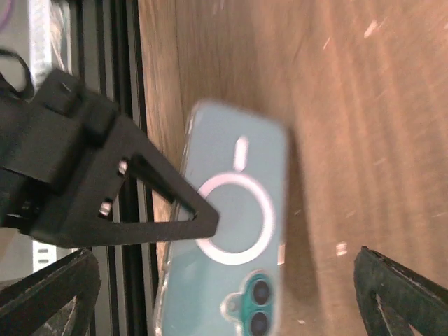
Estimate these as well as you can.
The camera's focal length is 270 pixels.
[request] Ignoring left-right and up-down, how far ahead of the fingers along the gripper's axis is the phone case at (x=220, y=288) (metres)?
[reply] Approximately 0.040 m.
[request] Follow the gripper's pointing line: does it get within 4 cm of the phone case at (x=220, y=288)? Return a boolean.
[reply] False
